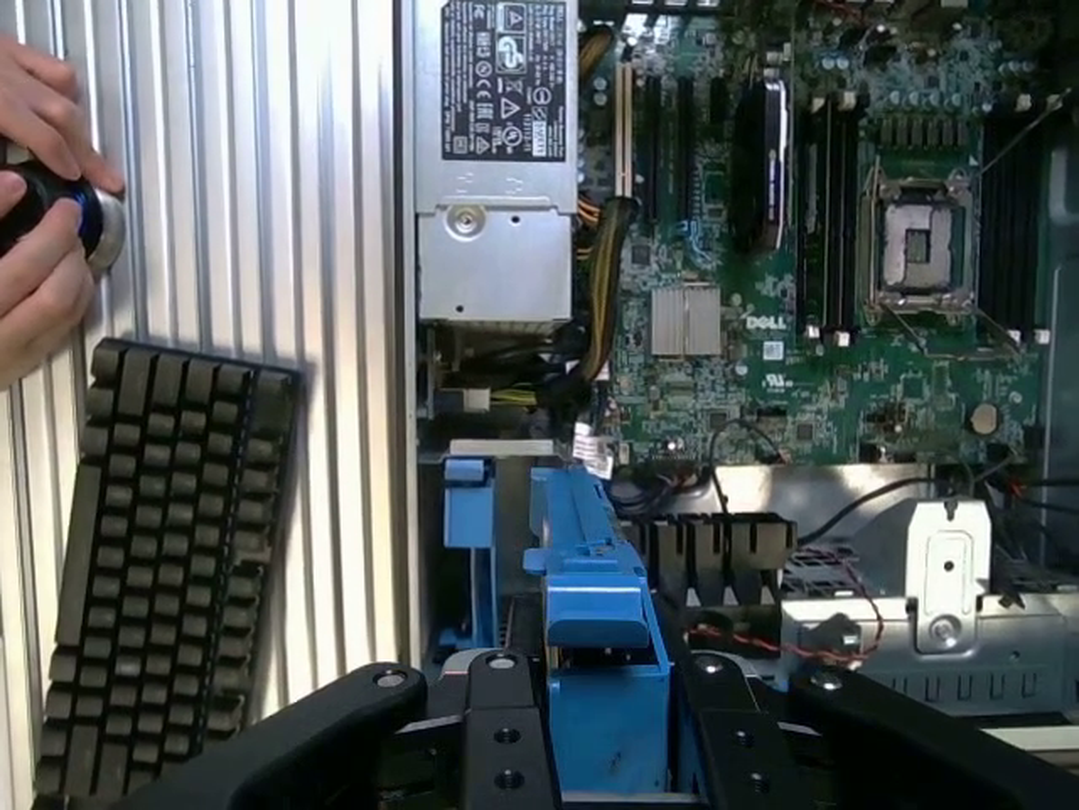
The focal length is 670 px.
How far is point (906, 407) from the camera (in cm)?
42.8
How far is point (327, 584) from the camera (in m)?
0.451
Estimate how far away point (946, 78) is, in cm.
42.7
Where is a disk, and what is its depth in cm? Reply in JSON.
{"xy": [594, 574], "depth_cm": 13.4}
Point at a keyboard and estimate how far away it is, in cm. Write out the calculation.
Location: (161, 557)
Edges: (65, 571), (263, 602)
Size in the image = √((263 − 65)² + (602 − 571)²) = 200 px
Real size ≈ 12.1 cm
Depth = focal length × real size / size in the image = 670 × 12.1 / 200 = 40.5 cm
